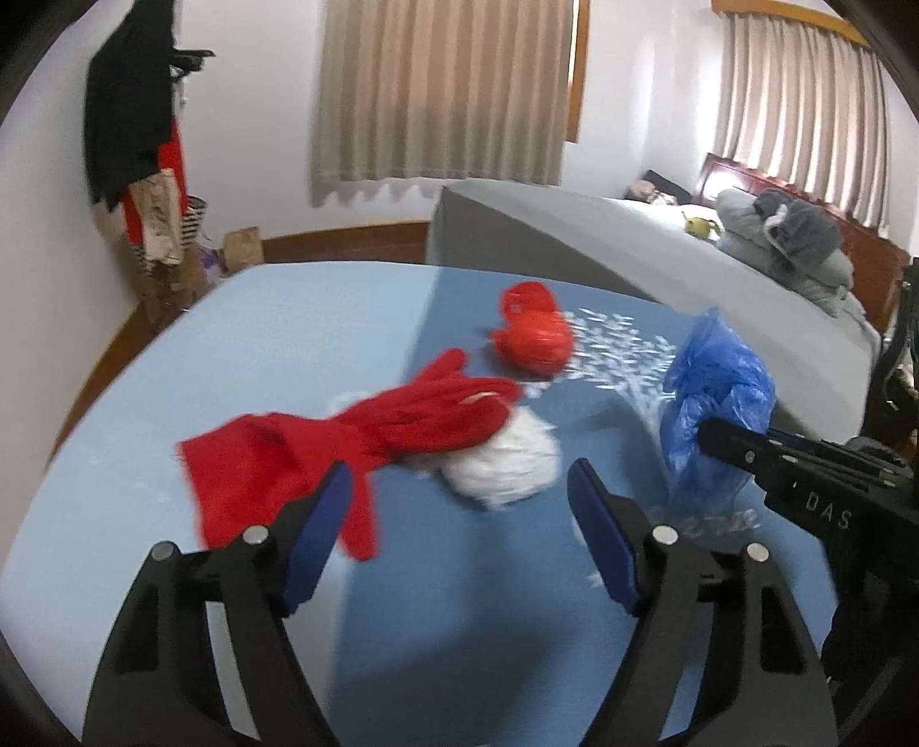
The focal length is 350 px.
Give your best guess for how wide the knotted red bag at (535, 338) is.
0.054 m
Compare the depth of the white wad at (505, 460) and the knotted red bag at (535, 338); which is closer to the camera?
the white wad
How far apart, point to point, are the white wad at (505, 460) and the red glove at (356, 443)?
0.074 m
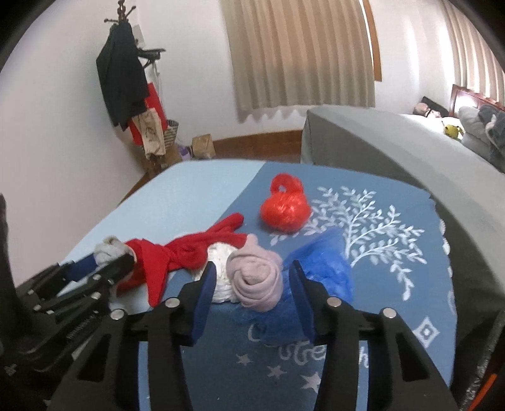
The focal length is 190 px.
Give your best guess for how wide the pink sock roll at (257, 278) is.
0.045 m
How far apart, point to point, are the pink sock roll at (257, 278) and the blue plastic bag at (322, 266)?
0.047 m
